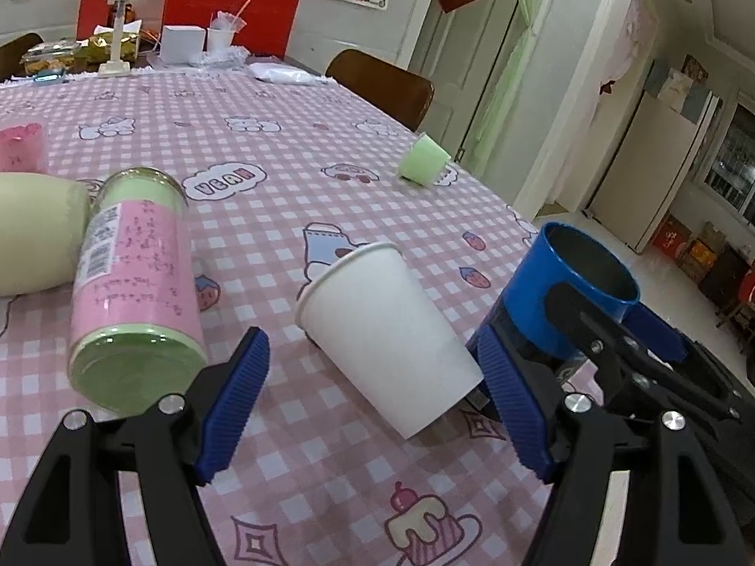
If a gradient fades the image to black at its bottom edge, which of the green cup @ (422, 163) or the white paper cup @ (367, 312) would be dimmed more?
the white paper cup
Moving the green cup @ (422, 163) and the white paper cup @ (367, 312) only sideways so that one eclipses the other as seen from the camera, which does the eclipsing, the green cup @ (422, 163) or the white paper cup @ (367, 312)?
the white paper cup
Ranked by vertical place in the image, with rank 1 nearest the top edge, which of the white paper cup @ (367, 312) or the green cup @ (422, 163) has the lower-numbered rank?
the green cup
